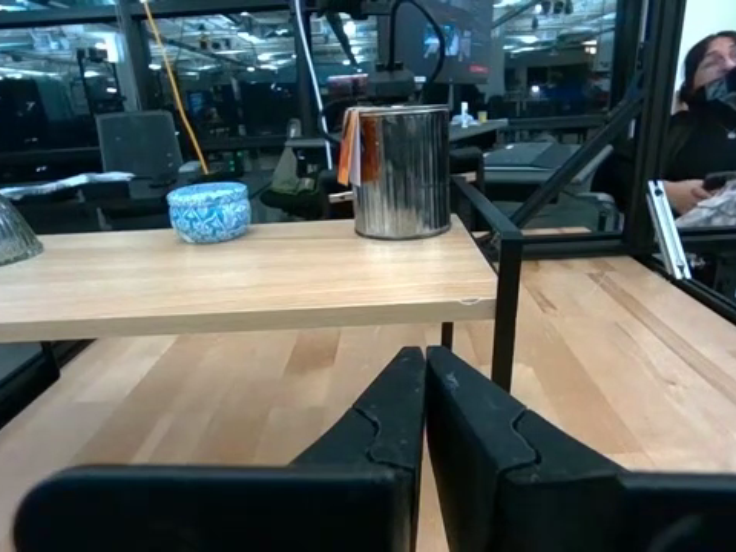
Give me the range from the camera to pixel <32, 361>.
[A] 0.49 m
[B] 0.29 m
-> A
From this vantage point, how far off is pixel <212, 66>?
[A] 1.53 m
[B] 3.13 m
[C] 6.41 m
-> B
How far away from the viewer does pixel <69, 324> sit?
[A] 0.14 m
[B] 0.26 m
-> B
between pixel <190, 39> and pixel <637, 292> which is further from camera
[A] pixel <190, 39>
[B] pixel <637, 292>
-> A
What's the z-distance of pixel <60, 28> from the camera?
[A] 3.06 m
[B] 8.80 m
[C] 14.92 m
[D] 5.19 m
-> A
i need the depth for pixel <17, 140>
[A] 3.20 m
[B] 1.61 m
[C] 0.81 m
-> A
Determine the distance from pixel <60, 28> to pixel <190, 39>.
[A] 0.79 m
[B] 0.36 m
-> A
